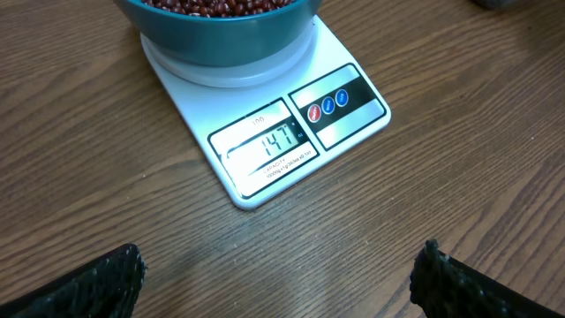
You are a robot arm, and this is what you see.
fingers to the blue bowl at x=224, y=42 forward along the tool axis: 11.0 centimetres
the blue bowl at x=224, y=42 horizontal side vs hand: left
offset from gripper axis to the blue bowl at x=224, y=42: 3.4 centimetres left / 6.0 centimetres up
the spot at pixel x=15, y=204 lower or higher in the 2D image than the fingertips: higher
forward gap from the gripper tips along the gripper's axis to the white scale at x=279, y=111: 14.9 centimetres
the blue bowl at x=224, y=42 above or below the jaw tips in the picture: above
